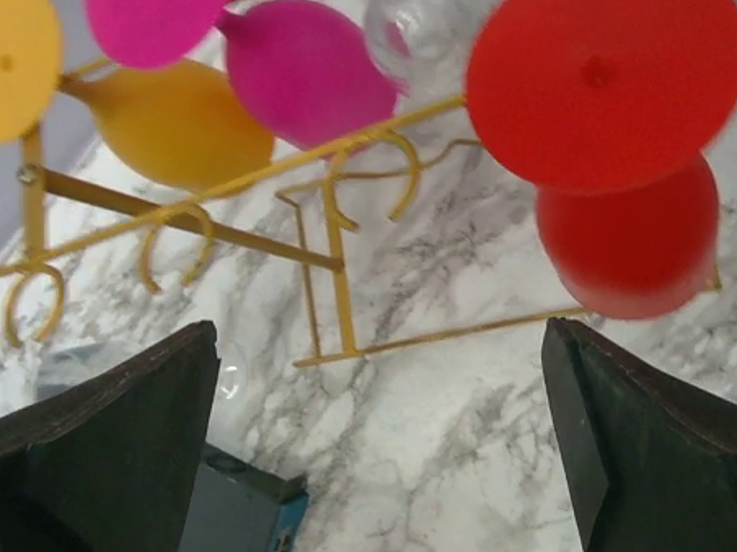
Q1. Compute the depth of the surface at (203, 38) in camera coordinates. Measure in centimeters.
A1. 24.2 cm.

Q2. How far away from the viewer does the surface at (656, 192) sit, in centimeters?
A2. 22.2 cm.

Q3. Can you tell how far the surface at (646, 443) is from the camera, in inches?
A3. 3.4 in.

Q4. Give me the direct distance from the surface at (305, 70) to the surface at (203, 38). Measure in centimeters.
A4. 8.6 cm.

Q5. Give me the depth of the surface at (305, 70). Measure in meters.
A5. 0.321 m.

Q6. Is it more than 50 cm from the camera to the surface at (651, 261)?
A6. No.

